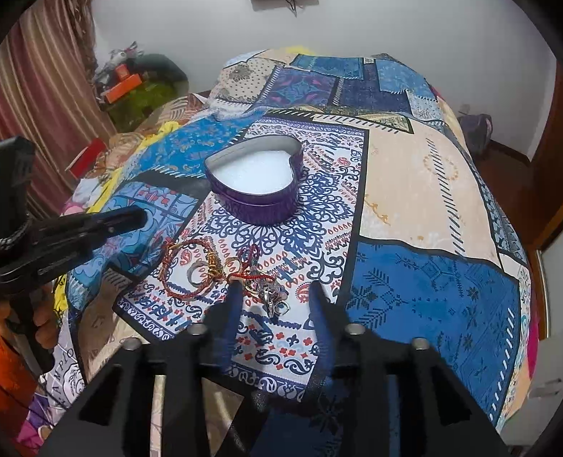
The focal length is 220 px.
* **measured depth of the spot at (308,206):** 203 millimetres.
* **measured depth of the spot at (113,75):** 952 millimetres.
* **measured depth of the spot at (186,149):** 313 millimetres.
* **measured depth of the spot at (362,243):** 170 millimetres.
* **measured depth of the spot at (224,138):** 338 millimetres.
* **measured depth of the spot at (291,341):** 117 millimetres.
